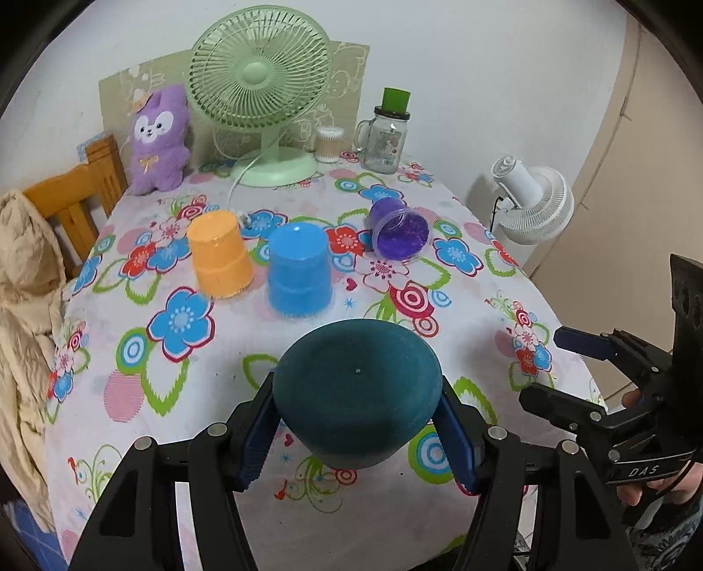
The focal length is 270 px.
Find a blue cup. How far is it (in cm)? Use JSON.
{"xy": [298, 248], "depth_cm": 21.8}
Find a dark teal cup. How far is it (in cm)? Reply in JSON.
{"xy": [357, 387], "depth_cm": 8.7}
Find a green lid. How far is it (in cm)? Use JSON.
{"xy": [396, 99], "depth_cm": 39.8}
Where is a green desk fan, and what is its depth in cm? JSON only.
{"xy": [262, 88], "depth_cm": 25.9}
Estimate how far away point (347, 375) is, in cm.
8.9
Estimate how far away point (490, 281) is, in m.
0.35
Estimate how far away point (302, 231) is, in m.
0.23
